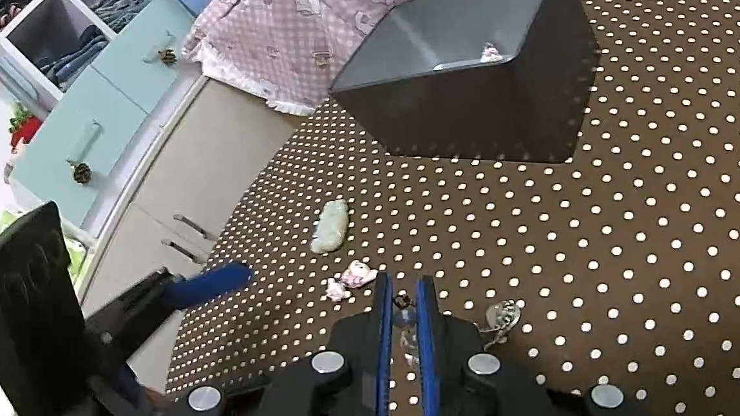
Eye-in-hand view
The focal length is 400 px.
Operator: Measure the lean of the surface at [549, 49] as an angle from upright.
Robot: 1 degree.
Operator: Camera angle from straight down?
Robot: 55 degrees.
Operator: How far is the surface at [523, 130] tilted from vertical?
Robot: 0 degrees.
